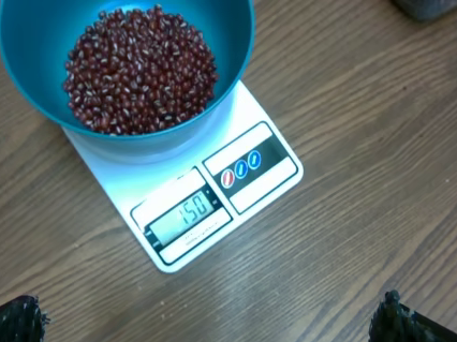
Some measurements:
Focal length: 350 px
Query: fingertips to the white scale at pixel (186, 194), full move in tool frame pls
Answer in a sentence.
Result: In the end effector's own frame, reaching the white scale at pixel (186, 194) takes a move of 0.9 in to the left, 2.3 in down and 7.6 in forward.
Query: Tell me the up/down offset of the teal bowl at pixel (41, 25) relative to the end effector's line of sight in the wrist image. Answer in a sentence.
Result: The up/down offset of the teal bowl from the tool axis, in the gripper's frame, is 2.8 in up.
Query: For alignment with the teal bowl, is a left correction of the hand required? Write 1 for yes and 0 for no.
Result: 1
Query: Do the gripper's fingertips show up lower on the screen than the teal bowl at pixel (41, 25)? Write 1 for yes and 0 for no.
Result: 1.
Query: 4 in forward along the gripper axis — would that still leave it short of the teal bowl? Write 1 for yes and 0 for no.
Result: 1
